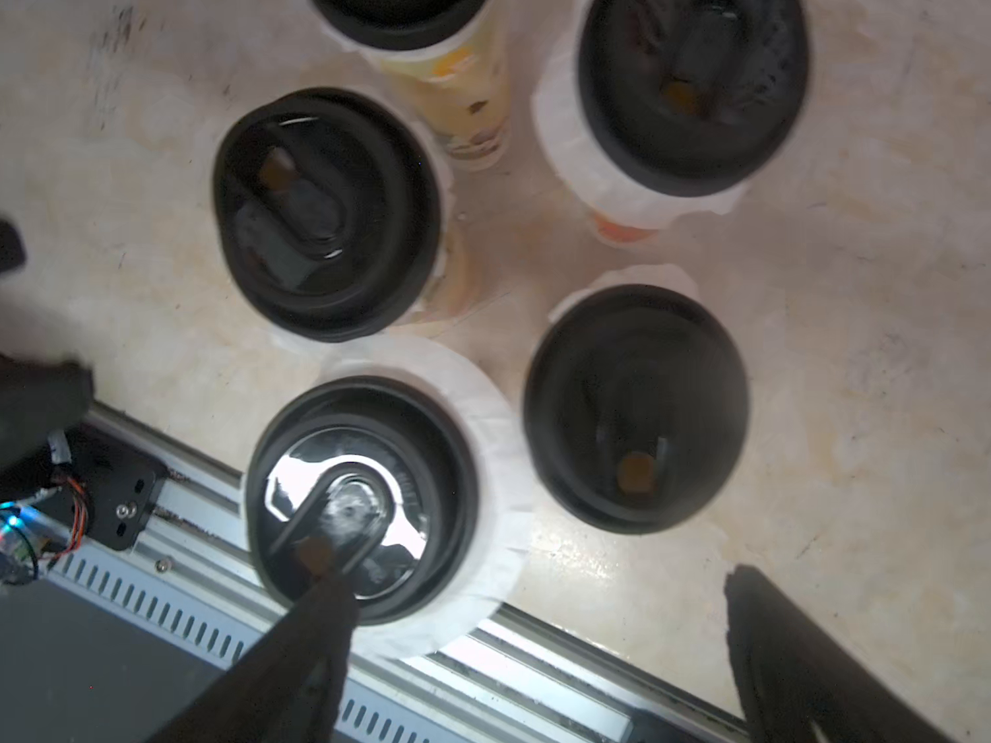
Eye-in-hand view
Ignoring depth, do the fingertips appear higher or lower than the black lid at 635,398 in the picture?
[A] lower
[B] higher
A
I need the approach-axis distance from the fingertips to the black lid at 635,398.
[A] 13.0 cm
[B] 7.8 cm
B
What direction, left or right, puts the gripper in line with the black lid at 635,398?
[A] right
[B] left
A
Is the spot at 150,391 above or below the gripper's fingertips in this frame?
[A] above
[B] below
A
